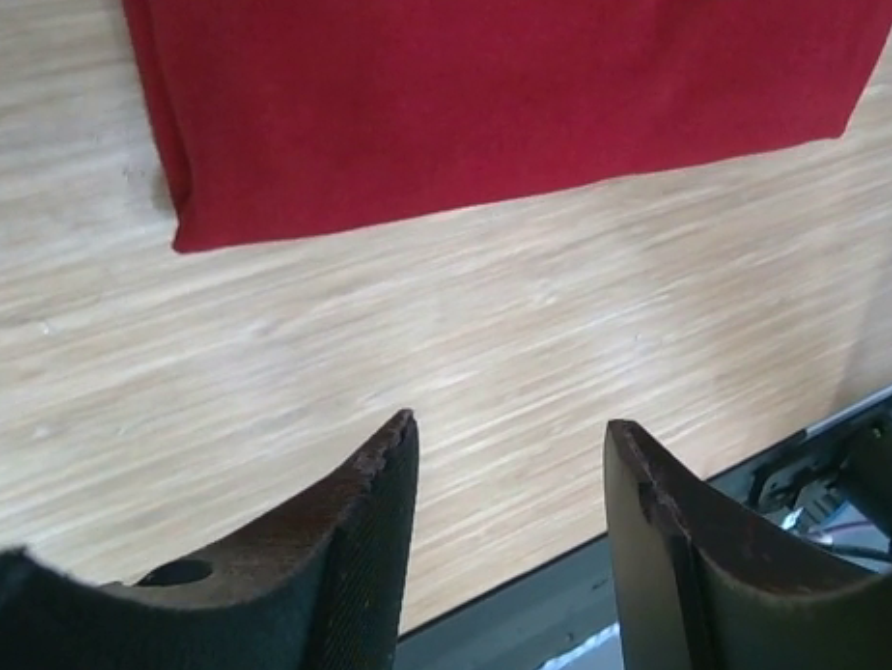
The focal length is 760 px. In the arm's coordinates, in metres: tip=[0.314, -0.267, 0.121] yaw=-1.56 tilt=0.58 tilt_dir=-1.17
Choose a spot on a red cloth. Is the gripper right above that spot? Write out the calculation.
Red cloth: pixel (373, 41)
Going straight down, the gripper lands at: (335, 207)
Gap right in the picture ≈ 0.016 m
Gap up in the picture ≈ 0.044 m
Picture right, in the arm's axes = (cos(yaw), sin(yaw)) = (cos(-1.56), sin(-1.56)) = (0.011, -1.000)
Picture up, in the arm's axes = (-sin(yaw), cos(yaw)) = (1.000, 0.011)
Move = gap right · picture right + gap up · picture up = 0.016 · (0.011, -1.000) + 0.044 · (1.000, 0.011) = (0.044, -0.016) m
New position = tip + move = (0.314, -0.267) + (0.044, -0.016) = (0.358, -0.283) m
Length of the move = √(0.044² + (-0.016)²) = 0.047 m
Lined up (within 0.02 m)? 0.047 ≥ 0.02, so no
